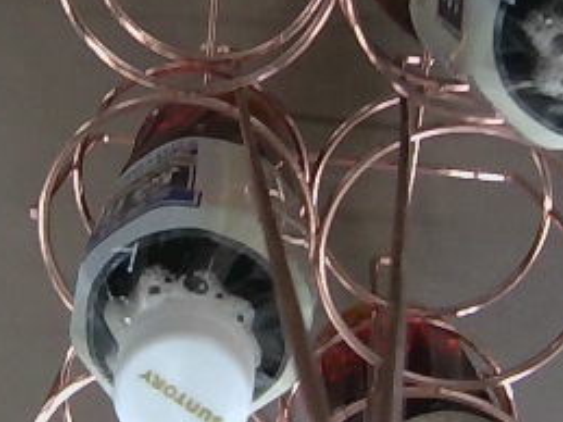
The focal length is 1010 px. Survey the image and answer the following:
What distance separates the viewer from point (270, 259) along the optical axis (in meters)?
0.274

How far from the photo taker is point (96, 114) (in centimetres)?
45.5

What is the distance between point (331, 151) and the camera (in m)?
0.453

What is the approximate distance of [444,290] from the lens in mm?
473

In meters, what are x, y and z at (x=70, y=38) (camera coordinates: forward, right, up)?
(0.450, -0.096, 0.078)

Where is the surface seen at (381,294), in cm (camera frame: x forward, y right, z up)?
(46.8, 4.5, -3.7)

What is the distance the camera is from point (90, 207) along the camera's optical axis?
0.469 metres

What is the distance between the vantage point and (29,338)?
0.486 meters

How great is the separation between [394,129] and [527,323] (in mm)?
108

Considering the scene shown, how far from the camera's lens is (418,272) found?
472 millimetres

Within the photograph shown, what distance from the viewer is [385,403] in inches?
8.01

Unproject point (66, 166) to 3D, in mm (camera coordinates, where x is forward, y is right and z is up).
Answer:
(462, -99, 20)

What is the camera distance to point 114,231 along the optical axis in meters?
0.295
